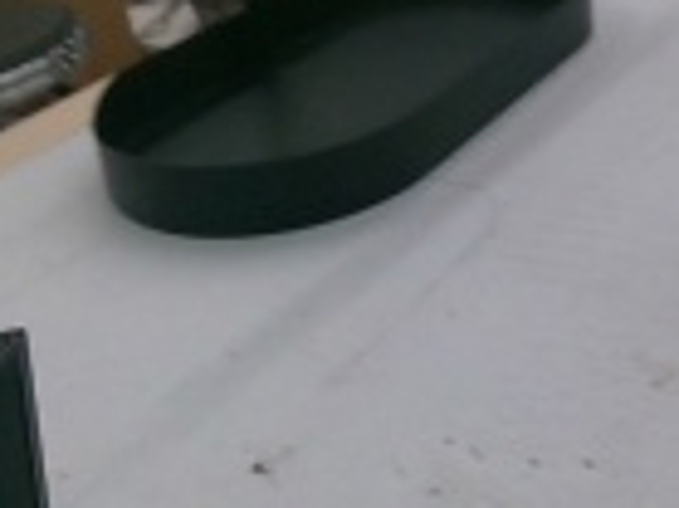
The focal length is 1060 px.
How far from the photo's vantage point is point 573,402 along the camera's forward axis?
294mm

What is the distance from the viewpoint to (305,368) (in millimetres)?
330

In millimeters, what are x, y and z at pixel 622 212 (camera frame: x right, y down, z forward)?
(104, -15, 381)

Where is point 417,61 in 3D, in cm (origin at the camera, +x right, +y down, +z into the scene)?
(4.1, -9.7, 54.4)

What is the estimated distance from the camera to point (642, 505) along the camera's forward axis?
25.5cm

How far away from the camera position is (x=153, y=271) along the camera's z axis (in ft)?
1.305

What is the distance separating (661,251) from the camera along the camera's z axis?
13.91 inches

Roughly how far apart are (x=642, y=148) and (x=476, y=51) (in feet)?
0.470

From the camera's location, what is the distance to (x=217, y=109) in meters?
0.521

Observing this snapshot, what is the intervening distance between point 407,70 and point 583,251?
0.657 feet

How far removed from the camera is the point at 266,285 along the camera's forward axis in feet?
1.234

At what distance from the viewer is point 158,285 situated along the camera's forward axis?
388 mm

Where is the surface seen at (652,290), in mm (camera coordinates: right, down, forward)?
(102, 12, 335)

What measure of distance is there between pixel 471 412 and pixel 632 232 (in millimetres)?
111

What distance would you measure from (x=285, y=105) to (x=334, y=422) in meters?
0.245

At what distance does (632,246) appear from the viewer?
360 millimetres

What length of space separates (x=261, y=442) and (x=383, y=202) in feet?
0.460
